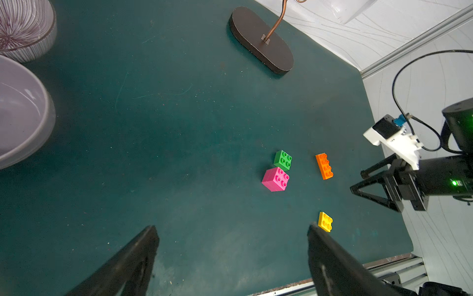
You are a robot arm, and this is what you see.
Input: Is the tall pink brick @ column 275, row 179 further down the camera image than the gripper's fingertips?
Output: no
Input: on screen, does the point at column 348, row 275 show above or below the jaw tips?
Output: below
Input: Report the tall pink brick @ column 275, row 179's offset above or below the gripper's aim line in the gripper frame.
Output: 0.111 m down
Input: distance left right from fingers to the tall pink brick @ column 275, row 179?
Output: 0.077 m right
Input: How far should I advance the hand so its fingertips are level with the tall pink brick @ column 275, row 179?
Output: 0.189 m
